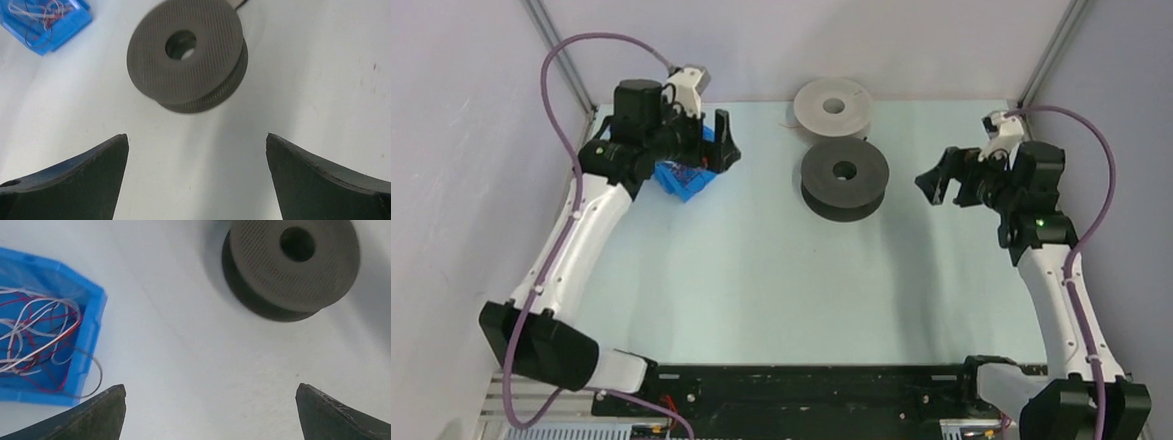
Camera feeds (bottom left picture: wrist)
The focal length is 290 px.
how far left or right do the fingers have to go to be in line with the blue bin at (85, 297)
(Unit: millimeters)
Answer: 152 mm left
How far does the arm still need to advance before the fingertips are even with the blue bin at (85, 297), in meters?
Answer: About 0.194 m
